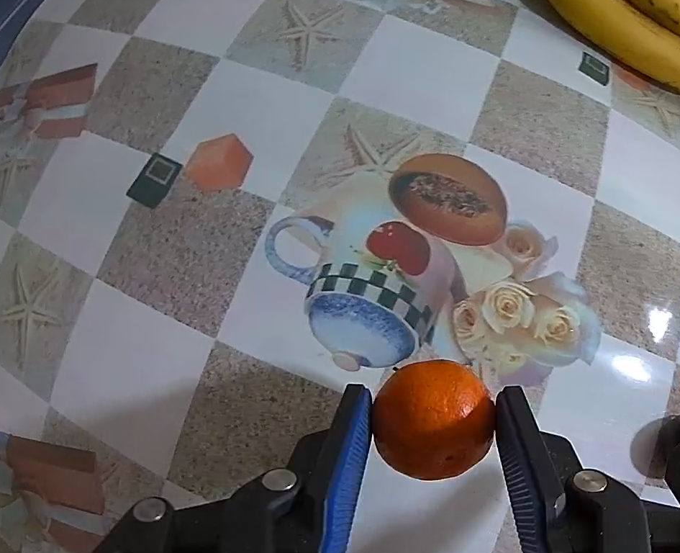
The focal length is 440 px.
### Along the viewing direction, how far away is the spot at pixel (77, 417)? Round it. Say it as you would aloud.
Sixteen centimetres.

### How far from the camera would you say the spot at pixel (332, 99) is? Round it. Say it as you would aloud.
Nineteen centimetres.

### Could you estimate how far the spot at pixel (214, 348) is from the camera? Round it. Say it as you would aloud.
Seventeen centimetres.

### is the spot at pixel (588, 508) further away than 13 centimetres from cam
No.

